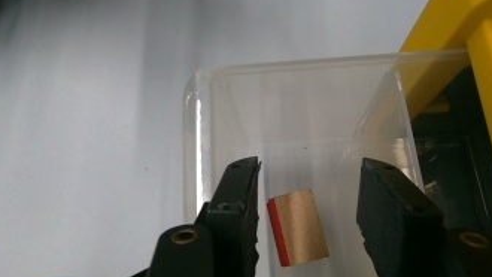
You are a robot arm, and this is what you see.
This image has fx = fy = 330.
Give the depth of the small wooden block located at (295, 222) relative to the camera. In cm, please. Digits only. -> 16.5
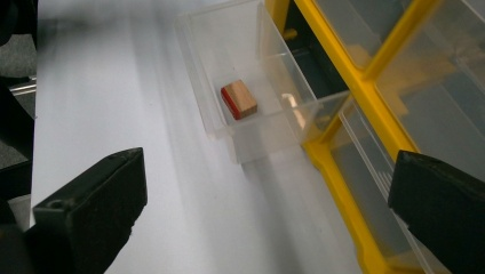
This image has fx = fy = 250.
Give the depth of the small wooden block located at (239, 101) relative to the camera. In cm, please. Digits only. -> 24.9
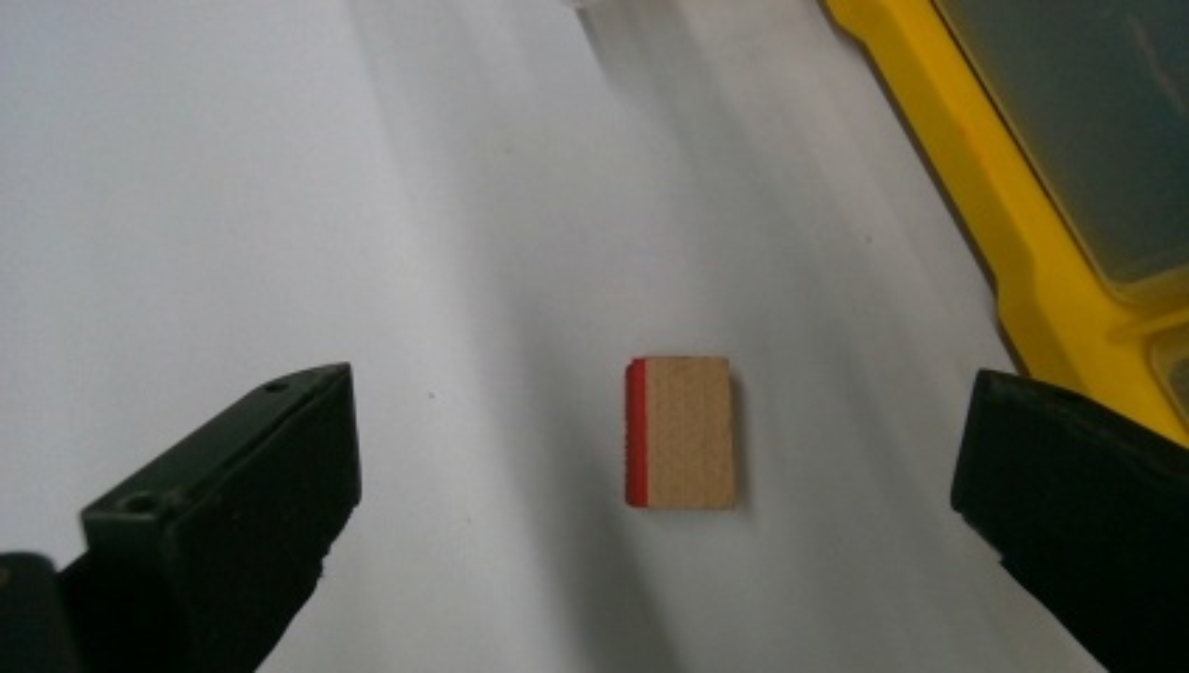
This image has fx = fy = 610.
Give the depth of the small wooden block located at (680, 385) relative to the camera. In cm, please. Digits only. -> 14.5
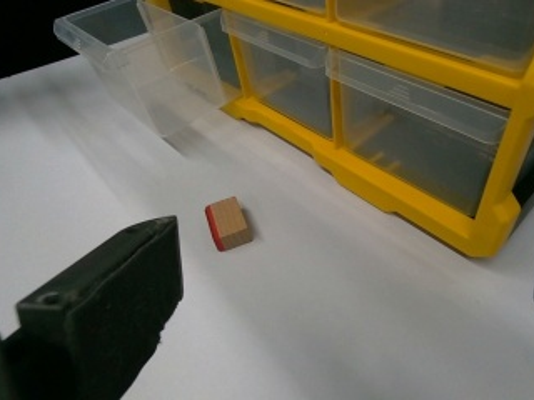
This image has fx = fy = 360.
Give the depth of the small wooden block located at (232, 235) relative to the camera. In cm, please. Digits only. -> 24.9
